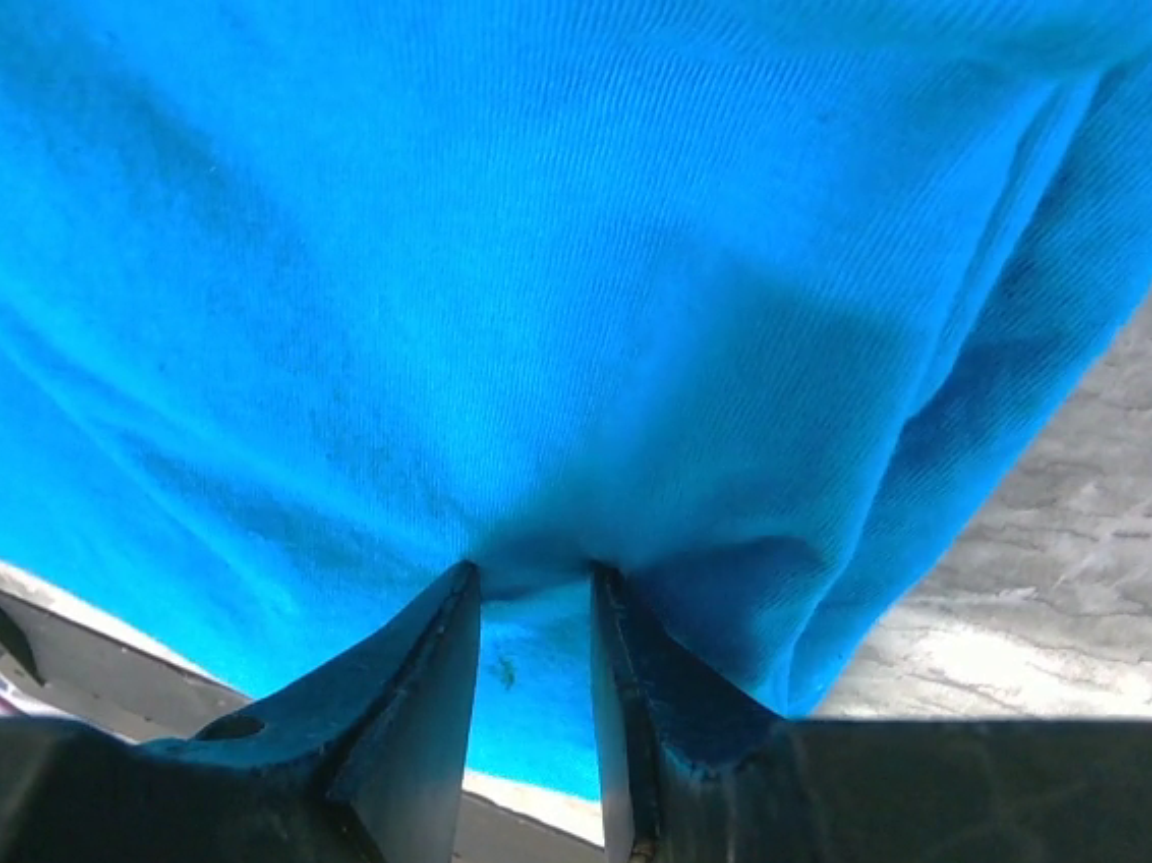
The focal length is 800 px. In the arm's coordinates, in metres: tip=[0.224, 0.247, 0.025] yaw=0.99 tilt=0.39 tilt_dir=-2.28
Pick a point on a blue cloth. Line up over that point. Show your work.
Blue cloth: pixel (304, 302)
Spot straight below the gripper: (532, 581)
Gap right in the image ≈ -0.030 m
Gap up in the image ≈ 0.057 m
Image right, in the arm's axes = (cos(yaw), sin(yaw)) = (cos(0.99), sin(0.99)) = (0.549, 0.836)
Image up, in the arm's axes = (-sin(yaw), cos(yaw)) = (-0.836, 0.549)
Move = gap right * image right + gap up * image up = -0.030 * (0.549, 0.836) + 0.057 * (-0.836, 0.549) = (-0.064, 0.006) m
Goal = tip + move = (0.224, 0.247) + (-0.064, 0.006) = (0.160, 0.253) m
Length of the move = sqrt((-0.064)^2 + 0.006^2) = 0.064 m
Lined up to begin with (within 0.02 m)? 0.064 >= 0.02, so no
